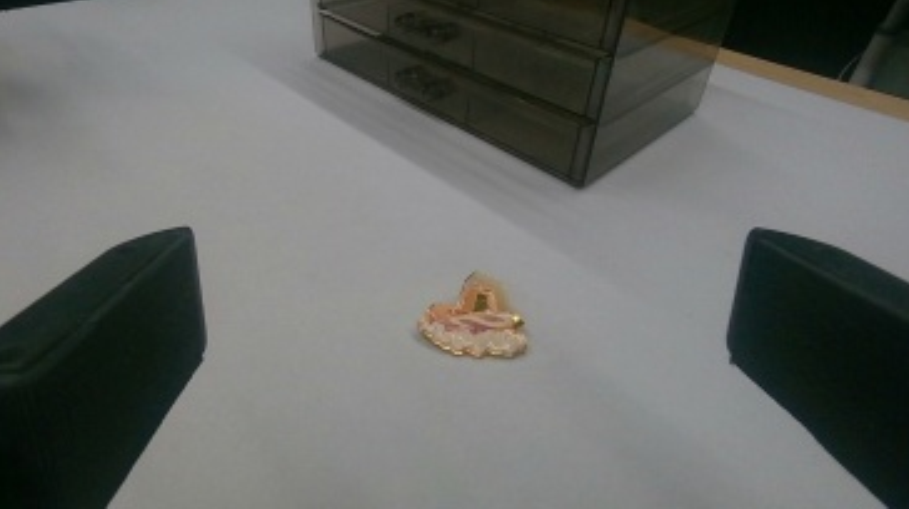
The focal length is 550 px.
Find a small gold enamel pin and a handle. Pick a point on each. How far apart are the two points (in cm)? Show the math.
Small gold enamel pin: at (470, 328), depth ≈ 19.3 cm
Handle: at (413, 78), depth ≈ 33.4 cm
Gap across the image ≈ 12.4 cm
Depth gap = 33.4 − 19.3 = 14.1 cm
Straight-line distance = √(gap across the image² + depth gap²) = √(12.4² + 14.1²) = 18.8 cm
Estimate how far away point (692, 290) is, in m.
0.218
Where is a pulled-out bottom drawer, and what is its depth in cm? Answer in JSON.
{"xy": [538, 130], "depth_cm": 27.7}
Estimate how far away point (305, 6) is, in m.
0.512
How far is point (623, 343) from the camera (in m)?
0.196
